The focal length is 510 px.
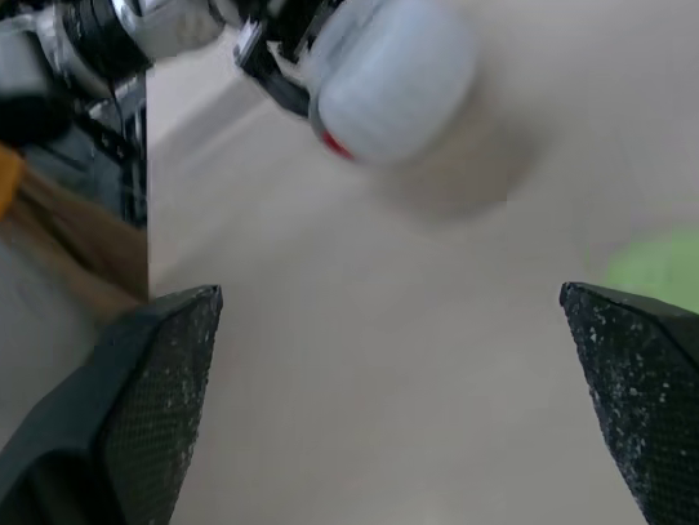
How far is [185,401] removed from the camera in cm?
8.0

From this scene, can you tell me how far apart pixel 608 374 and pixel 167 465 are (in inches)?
2.88

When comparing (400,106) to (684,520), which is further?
(400,106)

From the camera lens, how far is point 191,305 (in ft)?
0.281

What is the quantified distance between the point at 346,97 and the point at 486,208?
83 mm

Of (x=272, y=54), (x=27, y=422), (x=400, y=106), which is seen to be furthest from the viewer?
(x=272, y=54)

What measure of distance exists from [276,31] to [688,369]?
260 millimetres

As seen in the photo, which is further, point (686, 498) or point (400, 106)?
point (400, 106)

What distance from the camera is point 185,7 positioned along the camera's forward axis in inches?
12.79

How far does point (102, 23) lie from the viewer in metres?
0.350

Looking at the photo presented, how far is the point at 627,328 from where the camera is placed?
0.262 ft

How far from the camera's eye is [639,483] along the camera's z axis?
0.254 ft

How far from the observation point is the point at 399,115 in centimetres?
21.2

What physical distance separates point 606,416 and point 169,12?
0.349 m

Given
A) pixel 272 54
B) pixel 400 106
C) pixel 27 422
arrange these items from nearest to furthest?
pixel 27 422 < pixel 400 106 < pixel 272 54

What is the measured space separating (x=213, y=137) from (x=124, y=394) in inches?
17.76

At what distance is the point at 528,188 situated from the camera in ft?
0.755

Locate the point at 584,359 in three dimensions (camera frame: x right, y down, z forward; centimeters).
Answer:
(4.4, 1.8, 9.5)

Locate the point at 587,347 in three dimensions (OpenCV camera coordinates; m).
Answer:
(0.044, 0.016, 0.094)

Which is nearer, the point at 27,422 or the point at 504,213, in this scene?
the point at 27,422

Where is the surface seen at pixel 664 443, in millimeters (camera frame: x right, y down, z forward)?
(45, 26, 72)

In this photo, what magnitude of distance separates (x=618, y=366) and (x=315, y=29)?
241mm

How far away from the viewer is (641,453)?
7.7 cm
